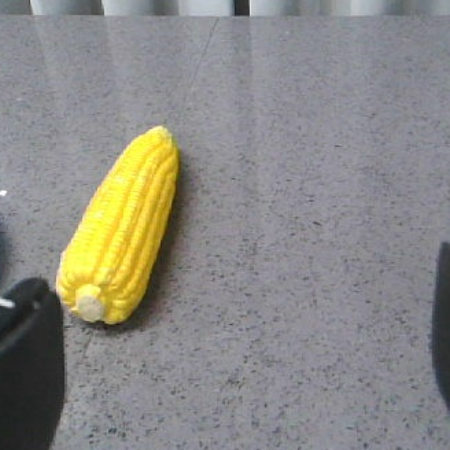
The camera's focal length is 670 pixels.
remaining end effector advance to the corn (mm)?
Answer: 219 millimetres
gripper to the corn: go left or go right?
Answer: Left
